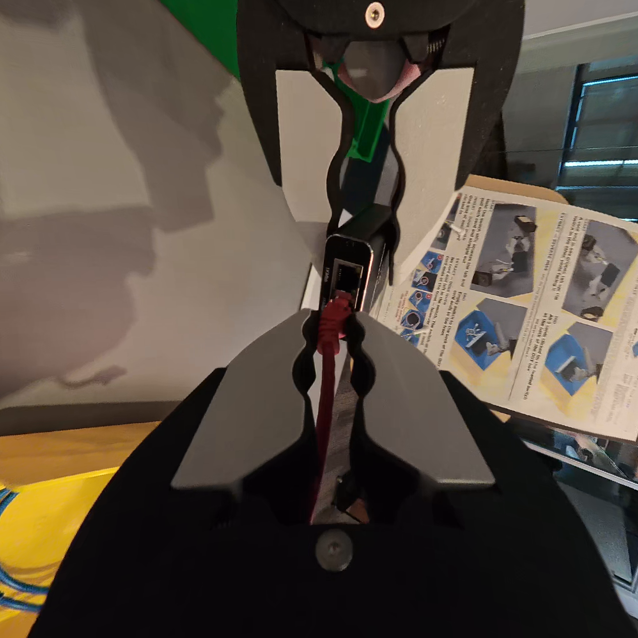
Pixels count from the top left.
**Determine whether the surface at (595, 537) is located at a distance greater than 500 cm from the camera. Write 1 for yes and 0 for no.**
0

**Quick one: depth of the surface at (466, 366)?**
42.4 cm

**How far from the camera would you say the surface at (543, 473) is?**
6.1 cm

